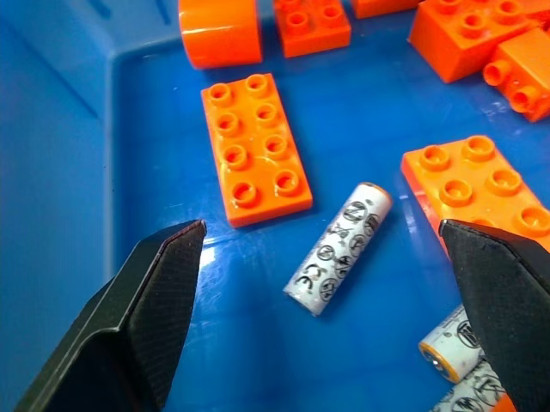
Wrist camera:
Prompt: what's the real distance point (449, 104) to point (414, 44)
Measure in cm.
Response: 3.6 cm

Prompt: Tell me if point (534, 290) is nearer to the camera than 10 cm.
Response: yes

Prompt: Taking depth into account, what's the distance between point (534, 290) and point (186, 82) (cm)?
Response: 14.9 cm

Prompt: Is the camera more than 20 cm away from point (449, 104)?
Response: no

Prompt: Please compute the straight-line distance between point (250, 312) and point (357, 247). Measure in cm.
Response: 4.2 cm

